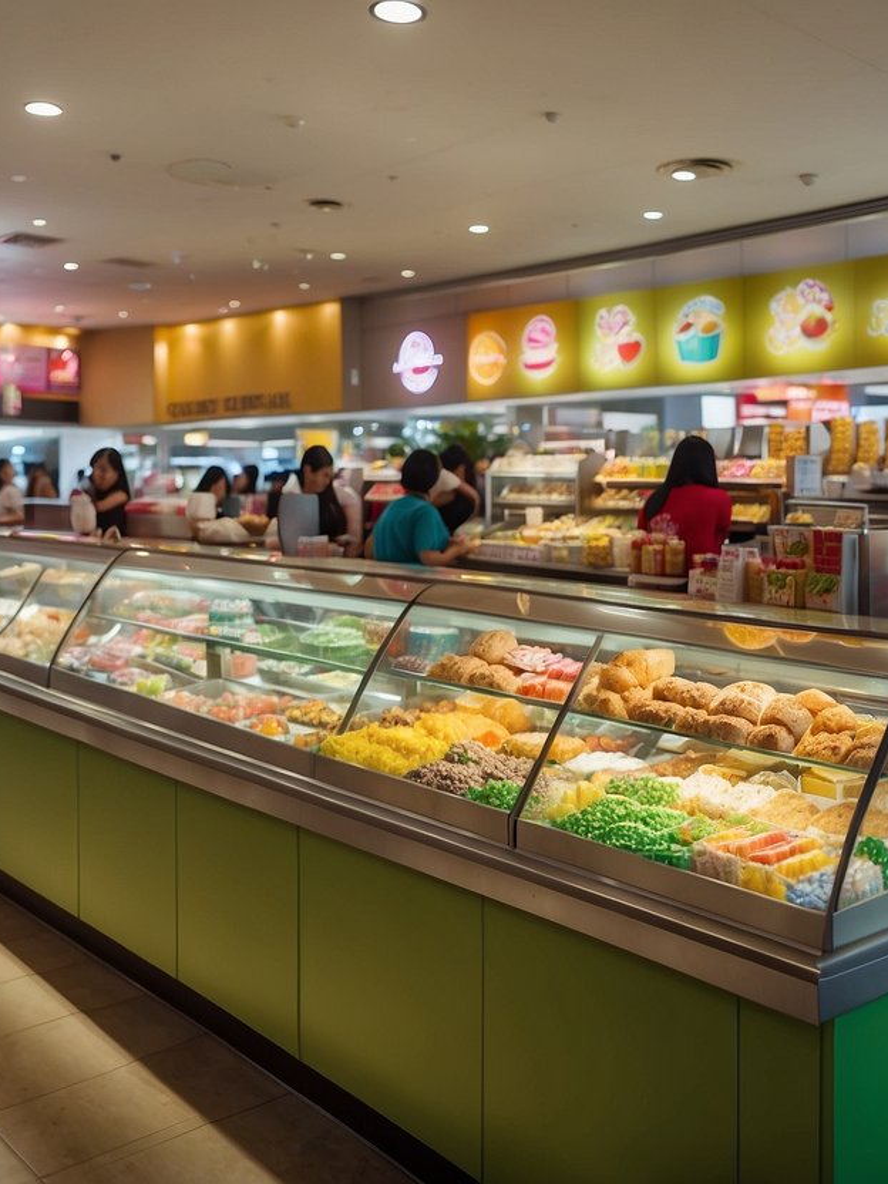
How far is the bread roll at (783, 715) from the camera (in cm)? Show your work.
Opposite edges: (766, 704), (811, 725)
Actual size ≈ 11.0 cm
Size in the image = √((811 − 766)² + (725 − 704)²) = 50 px
Focal length ≈ 1190 px
Depth = focal length × actual size / size in the image = 1190 × 11.0 / 50 = 261.8 cm
